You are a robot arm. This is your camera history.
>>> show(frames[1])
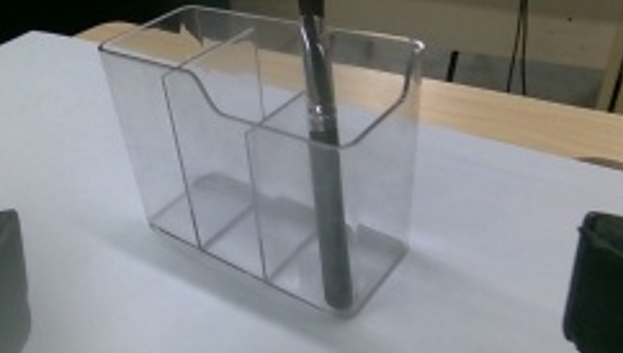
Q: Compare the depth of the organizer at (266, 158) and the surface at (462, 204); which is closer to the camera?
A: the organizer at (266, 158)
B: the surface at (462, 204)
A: A
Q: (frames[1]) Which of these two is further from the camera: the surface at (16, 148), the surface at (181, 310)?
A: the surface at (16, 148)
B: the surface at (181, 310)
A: A
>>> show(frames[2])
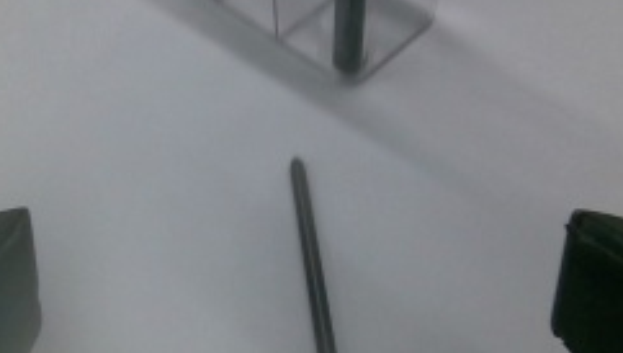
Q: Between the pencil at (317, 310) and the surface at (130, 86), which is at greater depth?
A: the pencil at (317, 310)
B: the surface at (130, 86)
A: B
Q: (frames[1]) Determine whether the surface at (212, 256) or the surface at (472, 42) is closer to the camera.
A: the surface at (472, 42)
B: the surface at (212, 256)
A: B
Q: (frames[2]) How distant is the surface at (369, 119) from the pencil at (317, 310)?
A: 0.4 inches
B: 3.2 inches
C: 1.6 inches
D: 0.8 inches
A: B
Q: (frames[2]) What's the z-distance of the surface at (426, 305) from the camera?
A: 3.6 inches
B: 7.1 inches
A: B
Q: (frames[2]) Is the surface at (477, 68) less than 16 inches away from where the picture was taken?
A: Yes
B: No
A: A
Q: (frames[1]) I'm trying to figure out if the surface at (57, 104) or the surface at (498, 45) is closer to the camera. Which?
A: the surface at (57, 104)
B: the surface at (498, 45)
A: A
